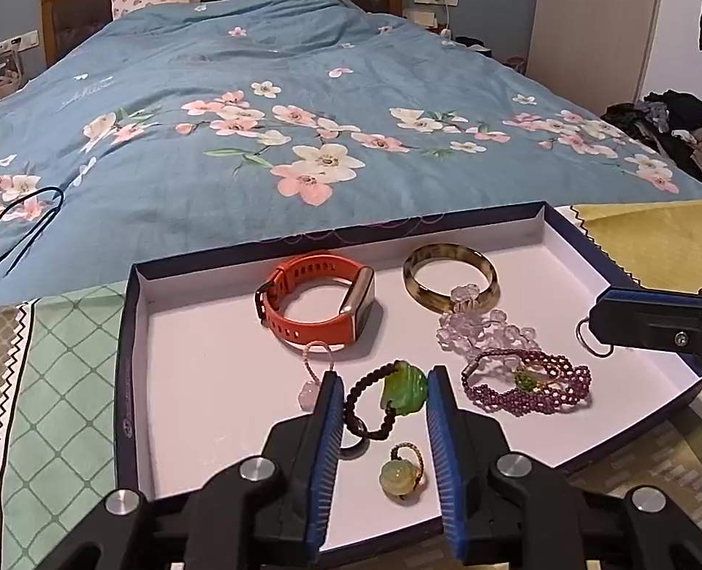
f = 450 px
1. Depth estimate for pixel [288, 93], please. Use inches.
approximately 33.0 in
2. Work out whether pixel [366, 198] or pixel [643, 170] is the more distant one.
pixel [643, 170]
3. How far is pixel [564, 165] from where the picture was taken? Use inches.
approximately 25.7 in
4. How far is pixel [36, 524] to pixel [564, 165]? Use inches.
approximately 30.3 in
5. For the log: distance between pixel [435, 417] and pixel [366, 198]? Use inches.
approximately 16.8 in
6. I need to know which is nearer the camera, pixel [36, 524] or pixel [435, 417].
pixel [435, 417]
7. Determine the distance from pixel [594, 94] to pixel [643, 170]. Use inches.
approximately 63.2 in
